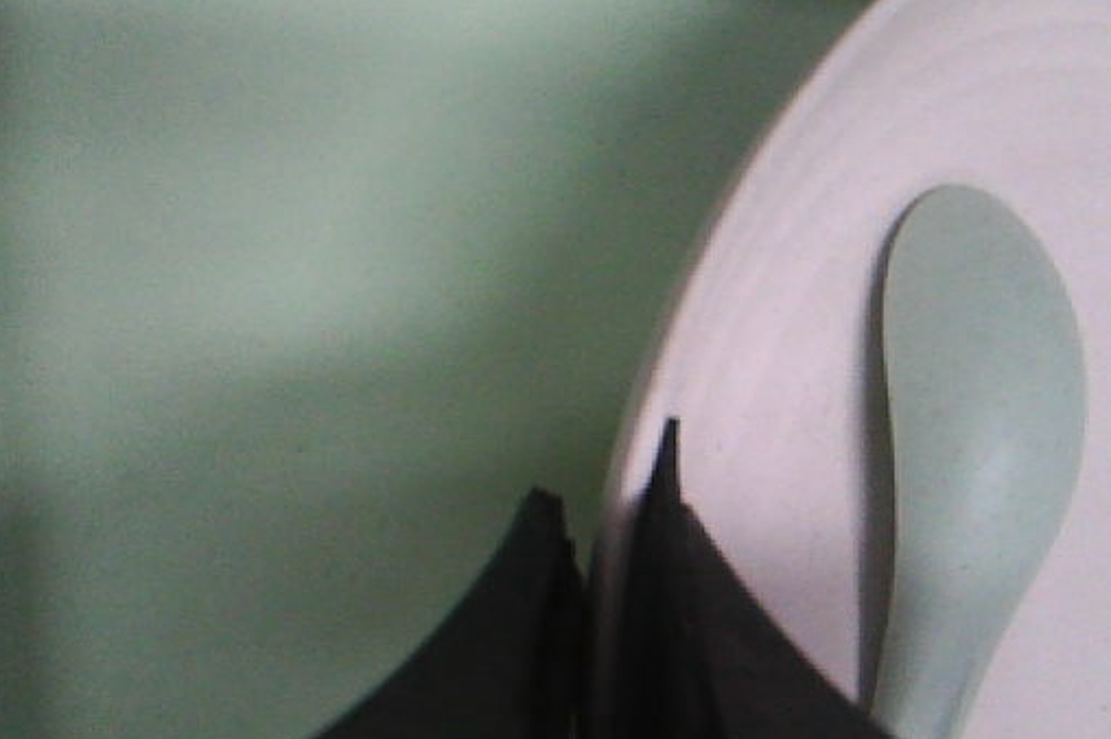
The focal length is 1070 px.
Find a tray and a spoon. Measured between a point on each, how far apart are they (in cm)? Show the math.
Tray: at (322, 165), depth: about 17.0 cm
Spoon: at (983, 350), depth: about 18.9 cm
Difference in the image plane: about 11.5 cm
Depth difference = 18.9 - 17.0 = 1.9 cm
Total distance = sqrt(difference in the image plane^2 + depth difference^2) = sqrt(11.5^2 + 1.9^2) = 11.7 cm
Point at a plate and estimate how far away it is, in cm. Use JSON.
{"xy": [1094, 60], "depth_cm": 18.8}
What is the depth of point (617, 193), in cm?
20.1
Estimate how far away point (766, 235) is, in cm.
15.9
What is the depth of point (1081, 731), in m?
0.208
